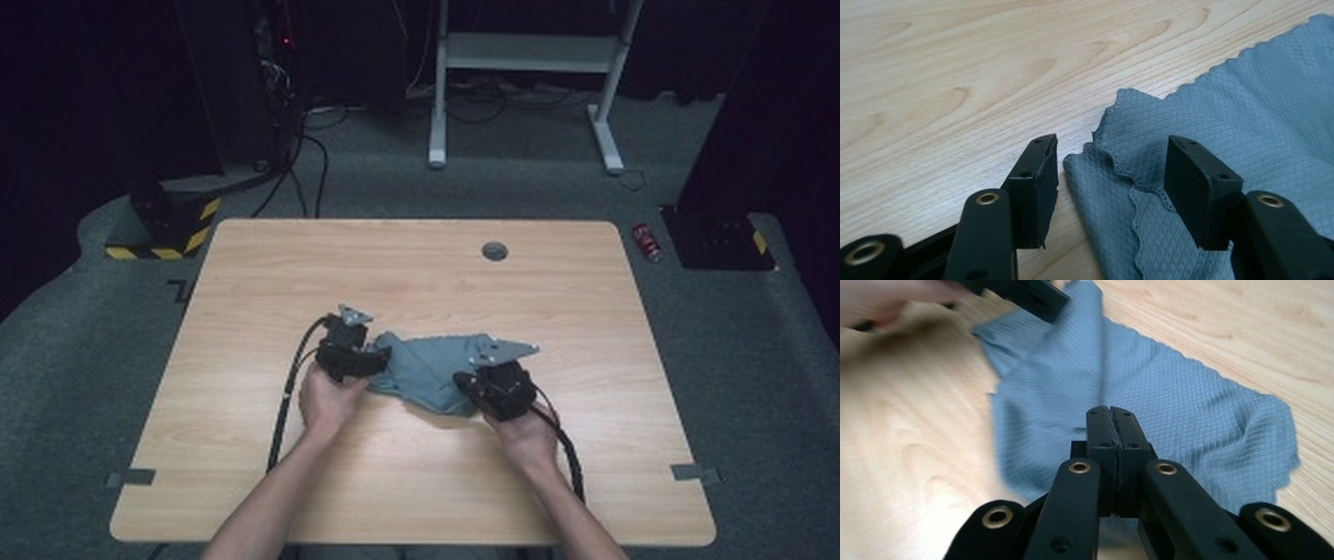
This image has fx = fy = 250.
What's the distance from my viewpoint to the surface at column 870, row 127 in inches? 4.8 inches.
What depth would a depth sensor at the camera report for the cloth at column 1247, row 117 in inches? 5.4 inches.
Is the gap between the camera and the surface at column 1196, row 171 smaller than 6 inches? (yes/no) Yes.
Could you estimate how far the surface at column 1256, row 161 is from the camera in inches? 4.1 inches.
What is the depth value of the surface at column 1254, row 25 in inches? 6.8 inches.
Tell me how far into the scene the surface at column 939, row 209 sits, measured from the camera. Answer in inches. 4.2 inches.
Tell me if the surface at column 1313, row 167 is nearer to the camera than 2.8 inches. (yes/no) No.
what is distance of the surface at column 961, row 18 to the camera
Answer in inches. 6.2 inches.
